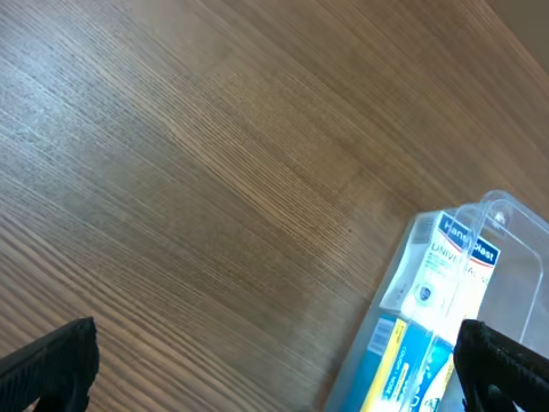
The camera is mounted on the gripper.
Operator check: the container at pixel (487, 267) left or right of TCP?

Right, that's it.

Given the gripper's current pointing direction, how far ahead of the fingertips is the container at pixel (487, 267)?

About 223 mm along the axis.

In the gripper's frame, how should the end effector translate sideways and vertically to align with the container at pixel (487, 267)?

It's 201 mm to the right and 136 mm down in the gripper's frame.

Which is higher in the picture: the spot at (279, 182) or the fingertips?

The spot at (279, 182) is higher in the picture.

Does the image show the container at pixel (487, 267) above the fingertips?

Yes.

